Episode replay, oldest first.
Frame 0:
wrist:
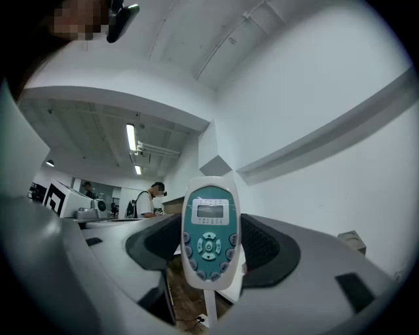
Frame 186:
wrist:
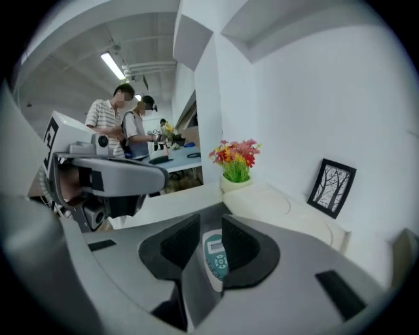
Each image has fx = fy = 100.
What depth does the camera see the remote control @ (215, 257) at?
About 14 cm.

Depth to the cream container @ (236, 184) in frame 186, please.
About 28 cm.

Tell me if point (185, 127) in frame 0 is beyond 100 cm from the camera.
Yes.

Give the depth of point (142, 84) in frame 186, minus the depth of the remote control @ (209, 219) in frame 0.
218 cm.

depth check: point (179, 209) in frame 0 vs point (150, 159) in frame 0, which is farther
Point (150, 159) in frame 0.

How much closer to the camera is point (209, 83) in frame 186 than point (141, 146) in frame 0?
210 cm.

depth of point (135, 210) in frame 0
About 115 cm.

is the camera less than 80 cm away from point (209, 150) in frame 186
Yes.

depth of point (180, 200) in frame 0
About 274 cm.

